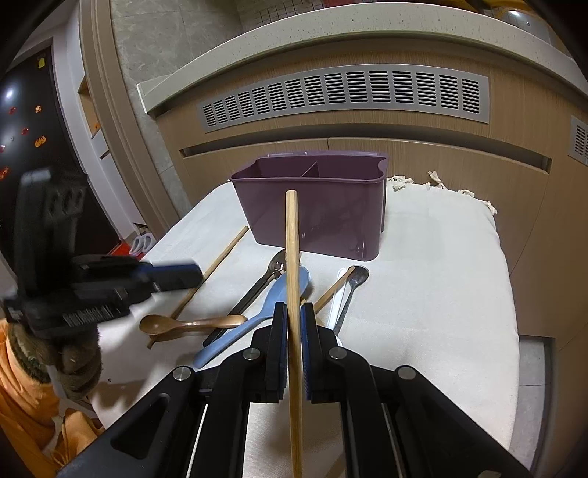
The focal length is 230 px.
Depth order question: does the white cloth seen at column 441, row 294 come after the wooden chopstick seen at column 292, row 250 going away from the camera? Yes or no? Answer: yes
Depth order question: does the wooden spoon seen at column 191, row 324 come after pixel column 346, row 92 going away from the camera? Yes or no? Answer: no
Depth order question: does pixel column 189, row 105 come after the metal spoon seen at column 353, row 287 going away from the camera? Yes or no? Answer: yes
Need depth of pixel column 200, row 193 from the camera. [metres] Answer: 0.647 metres.
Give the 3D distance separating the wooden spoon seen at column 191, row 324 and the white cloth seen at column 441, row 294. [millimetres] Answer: Close to 278 millimetres.
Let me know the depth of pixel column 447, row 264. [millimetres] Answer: Roughly 226 millimetres from the viewpoint.
